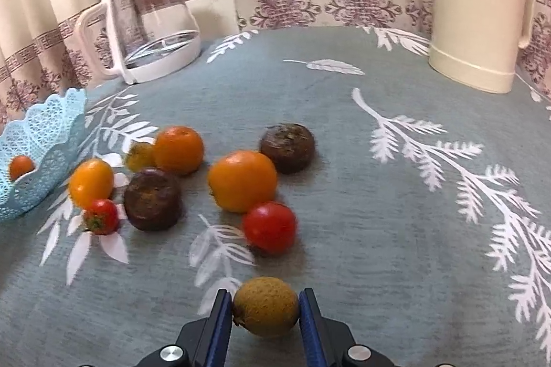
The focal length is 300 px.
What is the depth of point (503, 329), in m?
0.104
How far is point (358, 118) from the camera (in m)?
0.229
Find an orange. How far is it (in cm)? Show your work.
Pixel: (242, 180)
Opposite edges: (212, 194), (274, 165)
Size in pixels = √((274 − 212)² + (194 − 165)²) = 68 px
True size ≈ 4.0 cm
Depth = focal length × true size / size in pixels = 300 × 4.0 / 68 = 17.6 cm
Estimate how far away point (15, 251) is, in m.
0.201
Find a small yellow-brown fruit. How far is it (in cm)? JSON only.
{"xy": [266, 307], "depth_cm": 11.1}
